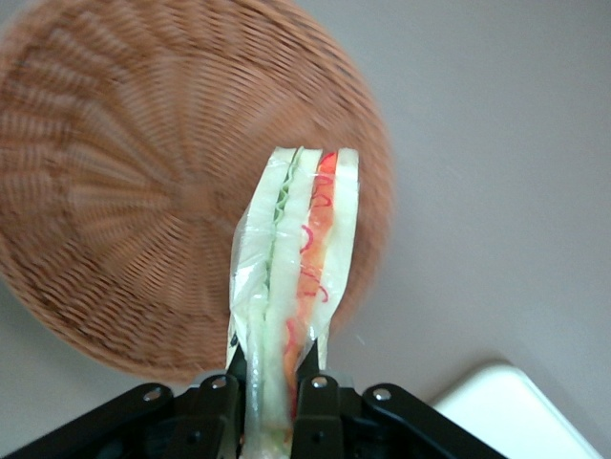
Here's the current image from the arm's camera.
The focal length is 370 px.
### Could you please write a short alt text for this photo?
A black gripper holds a plastic-wrapped sandwich over a round woven basket on a pale surface.

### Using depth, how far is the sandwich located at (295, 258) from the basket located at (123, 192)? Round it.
Around 9 in.

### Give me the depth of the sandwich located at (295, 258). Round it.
Estimated at 5 in.

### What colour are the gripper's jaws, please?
The gripper's jaws are black.

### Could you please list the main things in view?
Basket, wrapped sandwich, black gripper, white object

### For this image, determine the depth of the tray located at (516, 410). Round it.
14 in from the camera.

